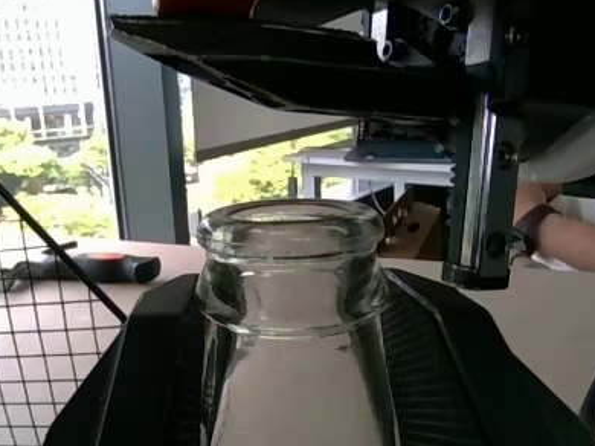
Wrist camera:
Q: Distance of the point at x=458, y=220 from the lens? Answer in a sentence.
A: It's roughly 15.0cm from the lens.
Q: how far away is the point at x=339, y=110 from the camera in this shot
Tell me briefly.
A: 13.3cm or so.
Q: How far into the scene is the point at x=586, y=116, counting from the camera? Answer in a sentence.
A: The depth is 14.0cm.
